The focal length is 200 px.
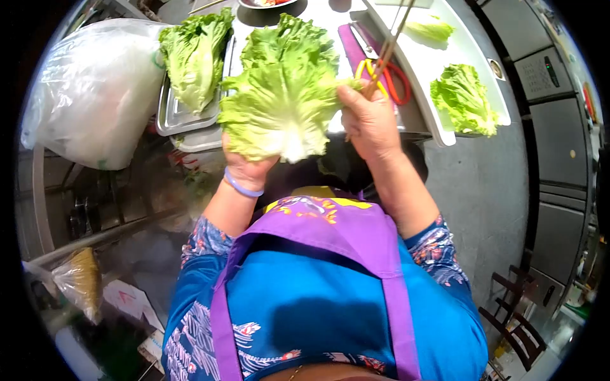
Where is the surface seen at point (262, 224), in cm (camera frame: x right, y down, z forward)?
(-5.1, 3.2, 18.9)

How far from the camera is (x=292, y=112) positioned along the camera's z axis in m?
0.244

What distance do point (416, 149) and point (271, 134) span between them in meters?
0.365

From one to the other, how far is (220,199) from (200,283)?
13.2 cm

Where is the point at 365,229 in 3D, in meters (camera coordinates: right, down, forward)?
(0.066, 0.047, 0.238)

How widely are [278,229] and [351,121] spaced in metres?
0.174

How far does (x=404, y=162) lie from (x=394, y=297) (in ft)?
0.576

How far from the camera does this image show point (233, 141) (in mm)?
246

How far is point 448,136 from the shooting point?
0.854 feet

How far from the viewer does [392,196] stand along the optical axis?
0.270 metres

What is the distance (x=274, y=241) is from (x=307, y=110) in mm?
169

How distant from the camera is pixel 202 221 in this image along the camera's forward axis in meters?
0.284

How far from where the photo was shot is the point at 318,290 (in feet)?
0.586

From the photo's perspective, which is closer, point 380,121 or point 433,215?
point 380,121

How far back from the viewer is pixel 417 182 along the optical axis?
260 millimetres

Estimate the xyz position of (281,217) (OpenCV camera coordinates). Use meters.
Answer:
(-0.035, 0.026, 0.207)

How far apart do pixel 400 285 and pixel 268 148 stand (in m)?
0.236

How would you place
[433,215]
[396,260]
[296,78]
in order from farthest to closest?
[433,215], [296,78], [396,260]

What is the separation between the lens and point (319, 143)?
0.262 m

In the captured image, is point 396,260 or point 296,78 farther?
point 296,78

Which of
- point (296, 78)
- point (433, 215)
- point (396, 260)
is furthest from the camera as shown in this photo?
point (433, 215)

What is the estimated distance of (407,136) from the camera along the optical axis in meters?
0.419
